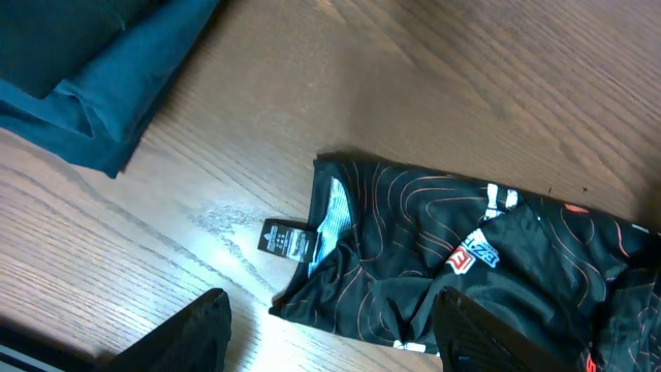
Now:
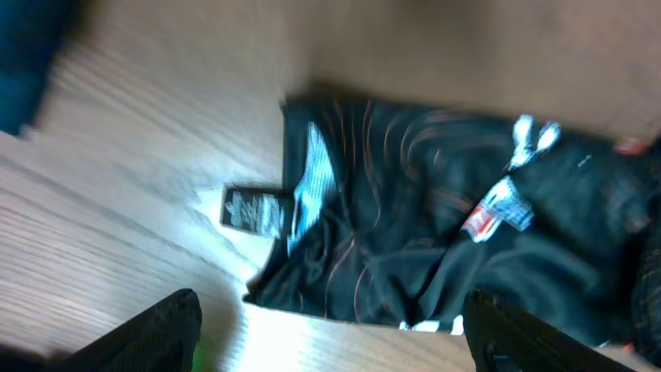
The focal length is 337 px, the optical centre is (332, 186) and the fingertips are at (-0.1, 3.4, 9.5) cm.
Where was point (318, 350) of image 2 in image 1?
[316, 364]
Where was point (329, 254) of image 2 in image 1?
[341, 278]
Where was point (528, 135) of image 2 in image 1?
[496, 196]
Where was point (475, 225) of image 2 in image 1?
[457, 261]
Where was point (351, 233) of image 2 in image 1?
[359, 261]
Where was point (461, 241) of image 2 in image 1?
[444, 273]
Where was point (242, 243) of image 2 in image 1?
[263, 268]
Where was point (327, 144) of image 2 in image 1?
[346, 191]
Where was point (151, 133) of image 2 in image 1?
[204, 180]
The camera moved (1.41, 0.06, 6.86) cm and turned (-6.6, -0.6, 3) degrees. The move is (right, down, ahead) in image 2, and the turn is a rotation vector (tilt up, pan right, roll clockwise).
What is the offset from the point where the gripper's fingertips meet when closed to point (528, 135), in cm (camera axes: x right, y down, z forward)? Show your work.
Same point in image 1: (496, 196)
Lens distortion: small
Without the rotation = (496, 196) rotated by (6.6, 0.6, -3) degrees = (500, 148)
Disparity in x = 500 - 528 = -28 px
Pixels from centre = 500 - 332 = 168 px
Depth = (focal length * move right - pixels from centre * move ahead) / disparity = (337 * 1.41 - 168 * 6.86) / (-28) = (475.17 - 1152.48) / (-28) = -677.31 / (-28) = 24.2 cm
Right of the camera ≈ 14.3 cm
Down from the camera ≈ -3.7 cm
Offset = (right, down, depth) - fingertips = (14.3, -3.7, 24.2) - (-0.1, 3.4, 9.5) = (14.4, -7.1, 14.7) cm
Would the fingertips close on that exact spot? no
